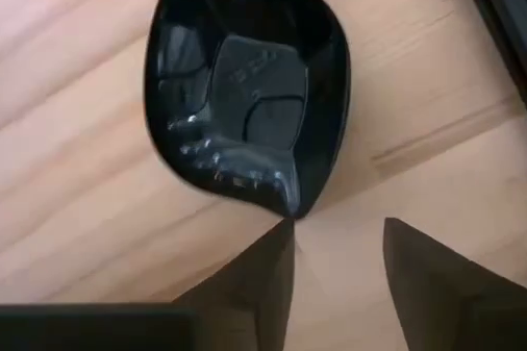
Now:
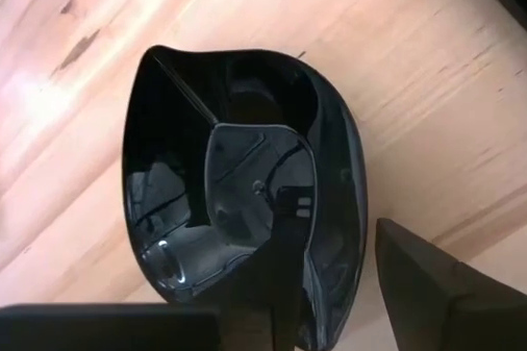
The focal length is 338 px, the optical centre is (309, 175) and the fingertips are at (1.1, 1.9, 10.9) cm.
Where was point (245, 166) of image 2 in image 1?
[248, 75]
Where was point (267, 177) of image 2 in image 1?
[265, 89]
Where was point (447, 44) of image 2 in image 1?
[421, 4]
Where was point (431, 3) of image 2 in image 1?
out of view
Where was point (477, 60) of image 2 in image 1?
[439, 22]
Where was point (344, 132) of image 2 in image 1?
[343, 64]
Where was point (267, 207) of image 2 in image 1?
[262, 113]
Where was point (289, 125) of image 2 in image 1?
[296, 48]
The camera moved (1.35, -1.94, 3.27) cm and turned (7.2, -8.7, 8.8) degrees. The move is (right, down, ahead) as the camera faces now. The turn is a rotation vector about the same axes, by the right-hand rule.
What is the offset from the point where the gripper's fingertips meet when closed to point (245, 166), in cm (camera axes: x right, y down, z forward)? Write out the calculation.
Same point in image 1: (248, 75)
Lens distortion: small
Corrected for the turn = (248, 75) rotated by (-7.2, 8.7, -8.8) degrees = (290, 127)
Parallax in x = 290 - 245 = 45 px
Pixels from centre = 290 - 309 = -19 px
Depth = (focal length * move right - pixels from centre * move ahead) / parallax = (338 * 1.35 - (-19) * 3.27) / 45 = (456.3 - (-62.13)) / 45 = 518.43 / 45 = 11.5 cm
Right of the camera = (x - centre x) * depth / focal length = (245 - 309) * 11.5 / 338 = -2.2 cm
Down from the camera = (y - centre y) * depth / focal length = (166 - 175) * 11.5 / 338 = -0.3 cm
From the fingertips = (right, down, depth) - fingertips = (-2.2, -0.3, 11.5) - (1.1, 1.9, 10.9) = (-3.3, -2.2, 0.6) cm
Would closing now pinch that exact spot? no
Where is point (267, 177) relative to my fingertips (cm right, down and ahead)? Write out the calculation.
Same point in image 1: (265, 89)
Lens distortion: small
Corrected for the turn = (265, 89) rotated by (-7.2, 8.7, -8.8) degrees = (308, 137)
Parallax in x = 308 - 267 = 41 px
Pixels from centre = 308 - 309 = -1 px
Depth = (focal length * move right - pixels from centre * move ahead) / parallax = (338 * 1.35 - (-1) * 3.27) / 41 = (456.3 - (-3.27)) / 41 = 459.57 / 41 = 11.2 cm
Right of the camera = (x - centre x) * depth / focal length = (267 - 309) * 11.2 / 338 = -1.4 cm
Down from the camera = (y - centre y) * depth / focal length = (177 - 175) * 11.2 / 338 = 0.1 cm
From the fingertips = (right, down, depth) - fingertips = (-1.4, 0.1, 11.2) - (1.1, 1.9, 10.9) = (-2.5, -1.8, 0.3) cm
Would closing now pinch that exact spot? maybe
